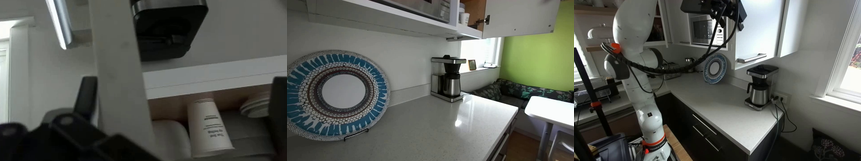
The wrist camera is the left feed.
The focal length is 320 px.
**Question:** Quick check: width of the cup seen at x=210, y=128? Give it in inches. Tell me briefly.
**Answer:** Looks like 2.5 inches.

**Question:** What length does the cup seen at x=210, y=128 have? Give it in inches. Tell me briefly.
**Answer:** Somewhere around 3.9 inches.

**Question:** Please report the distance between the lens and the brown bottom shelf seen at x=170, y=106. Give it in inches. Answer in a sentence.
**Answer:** It's 23.8 inches away.

